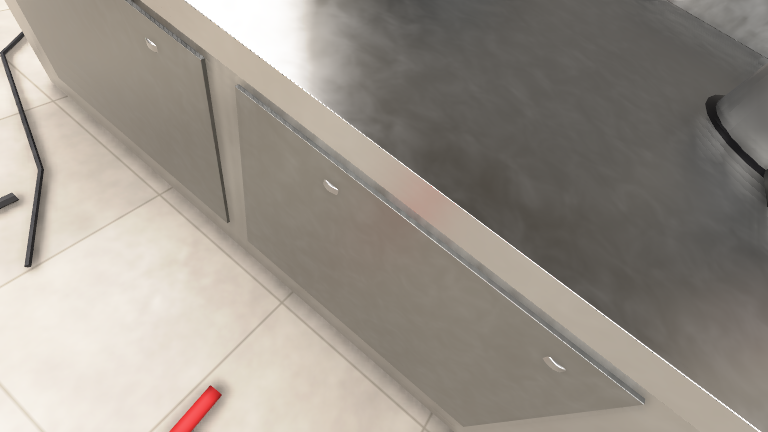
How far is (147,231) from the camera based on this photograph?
46.33 inches

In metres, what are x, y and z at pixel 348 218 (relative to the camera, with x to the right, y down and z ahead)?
(-0.070, 0.005, 0.694)

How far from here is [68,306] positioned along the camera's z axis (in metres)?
1.001

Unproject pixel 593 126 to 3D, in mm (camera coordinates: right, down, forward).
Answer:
(366, -156, 610)

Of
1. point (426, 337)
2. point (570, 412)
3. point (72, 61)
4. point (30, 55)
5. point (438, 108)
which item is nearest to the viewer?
point (438, 108)

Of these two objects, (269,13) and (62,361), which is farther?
(62,361)

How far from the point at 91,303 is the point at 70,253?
0.188 meters

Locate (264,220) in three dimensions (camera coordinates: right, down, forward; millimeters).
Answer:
(-324, 12, 946)

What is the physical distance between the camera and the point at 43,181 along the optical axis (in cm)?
117.2

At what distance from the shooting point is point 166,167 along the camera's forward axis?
116.1cm

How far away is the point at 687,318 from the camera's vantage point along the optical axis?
0.422m

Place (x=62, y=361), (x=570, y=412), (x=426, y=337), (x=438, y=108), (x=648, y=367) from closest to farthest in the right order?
(x=648, y=367) < (x=438, y=108) < (x=570, y=412) < (x=426, y=337) < (x=62, y=361)

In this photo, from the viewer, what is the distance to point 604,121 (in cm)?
63.1

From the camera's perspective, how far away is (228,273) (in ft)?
3.854

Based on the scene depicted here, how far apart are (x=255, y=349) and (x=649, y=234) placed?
3.401 ft

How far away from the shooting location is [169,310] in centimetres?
106.6

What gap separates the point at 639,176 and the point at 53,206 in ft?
5.233

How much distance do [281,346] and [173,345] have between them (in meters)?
0.304

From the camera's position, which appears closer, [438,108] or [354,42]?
[438,108]

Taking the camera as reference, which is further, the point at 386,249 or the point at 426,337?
the point at 426,337

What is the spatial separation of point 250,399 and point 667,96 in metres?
1.299

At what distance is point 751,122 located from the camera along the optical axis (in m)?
0.702

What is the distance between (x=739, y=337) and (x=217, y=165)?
1033 mm
